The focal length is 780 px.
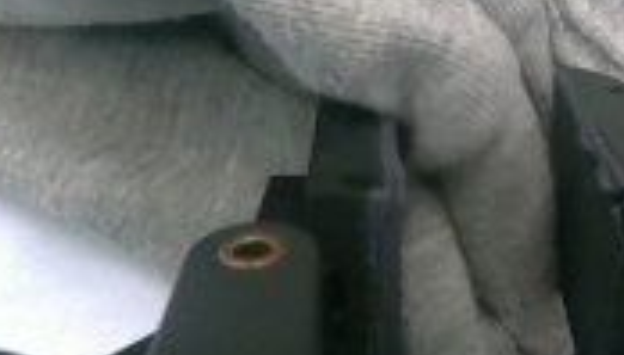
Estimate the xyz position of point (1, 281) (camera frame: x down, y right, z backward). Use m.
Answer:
(0.015, -0.043, -0.115)

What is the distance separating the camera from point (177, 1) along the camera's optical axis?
9.5 cm

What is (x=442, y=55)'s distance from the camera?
8.4 cm

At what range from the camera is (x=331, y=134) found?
0.285 feet

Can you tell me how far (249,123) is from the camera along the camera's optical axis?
101 mm

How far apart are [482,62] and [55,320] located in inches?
2.74

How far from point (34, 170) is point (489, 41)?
58 mm

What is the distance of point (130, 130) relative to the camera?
103 mm

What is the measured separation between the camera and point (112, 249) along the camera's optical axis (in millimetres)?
116

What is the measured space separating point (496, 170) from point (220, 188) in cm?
3.4

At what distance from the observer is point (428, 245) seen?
0.091 m

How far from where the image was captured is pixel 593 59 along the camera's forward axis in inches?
3.76

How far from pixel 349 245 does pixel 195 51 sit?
0.133 feet

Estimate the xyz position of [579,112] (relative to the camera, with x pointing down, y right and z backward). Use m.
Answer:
(-0.007, 0.031, -0.086)

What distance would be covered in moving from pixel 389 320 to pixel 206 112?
0.038 metres

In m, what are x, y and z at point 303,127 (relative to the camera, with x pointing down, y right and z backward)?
(-0.006, -0.001, -0.100)

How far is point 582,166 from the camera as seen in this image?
82mm

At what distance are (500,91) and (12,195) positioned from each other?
6.7 cm
